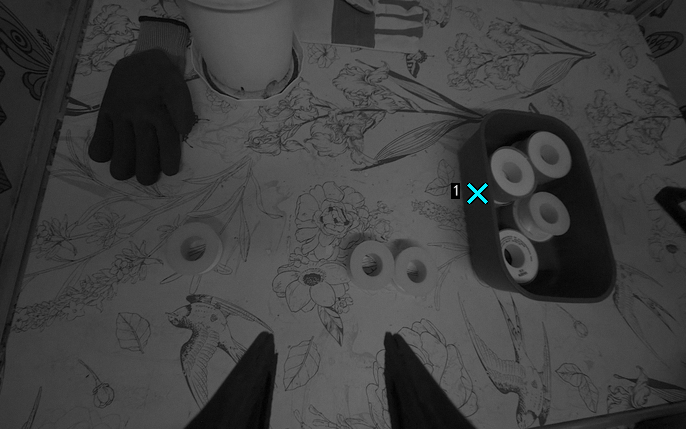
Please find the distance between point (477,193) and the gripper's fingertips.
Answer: 320 mm
